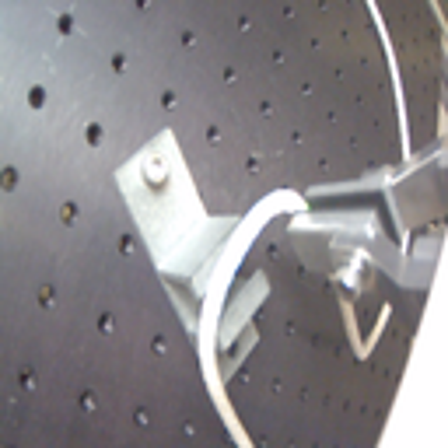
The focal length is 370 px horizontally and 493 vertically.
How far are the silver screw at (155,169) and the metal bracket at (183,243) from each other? 25 mm
